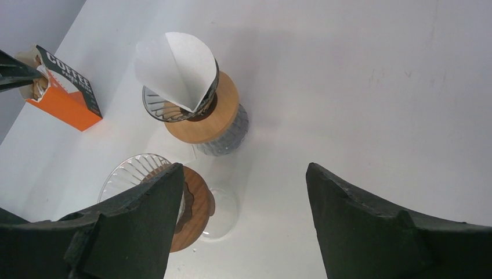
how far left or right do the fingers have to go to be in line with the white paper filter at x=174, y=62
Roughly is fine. Left by 97 millimetres.
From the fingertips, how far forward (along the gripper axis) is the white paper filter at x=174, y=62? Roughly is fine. Roughly 214 millimetres.
